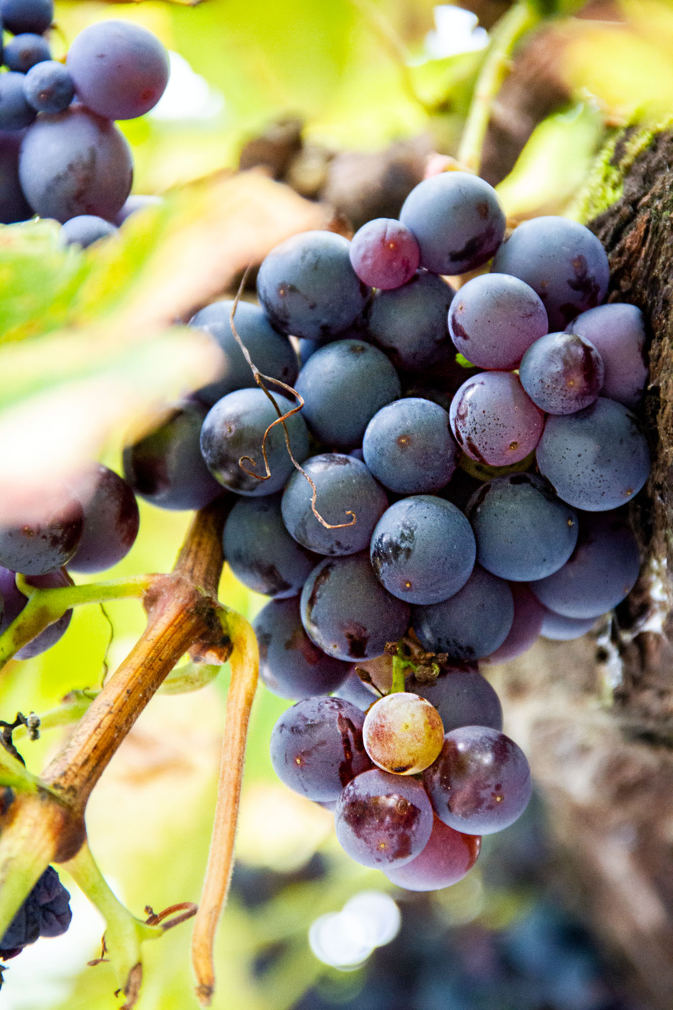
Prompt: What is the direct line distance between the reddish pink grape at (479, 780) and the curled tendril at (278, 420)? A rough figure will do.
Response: 6 cm.

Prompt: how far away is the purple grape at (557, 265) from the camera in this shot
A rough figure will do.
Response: 16 cm.

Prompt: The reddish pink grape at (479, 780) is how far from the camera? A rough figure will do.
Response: 14 cm.

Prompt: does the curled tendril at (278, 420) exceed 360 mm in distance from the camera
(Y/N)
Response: N.

